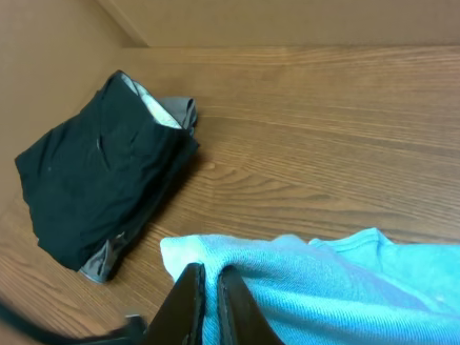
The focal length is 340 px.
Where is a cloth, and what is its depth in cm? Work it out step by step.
Pixel: (99, 168)
Opposite edges: (33, 230), (168, 115)
Size in pixels = sqrt((168 - 33)^2 + (230 - 115)^2) = 177 px
Real size ≈ 26.7 cm
Distance from the camera = focal length * real size / size in pixels = 340 * 26.7 / 177 = 51.3 cm
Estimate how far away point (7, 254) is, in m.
0.67
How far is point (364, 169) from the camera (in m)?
0.42
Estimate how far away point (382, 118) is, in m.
0.45
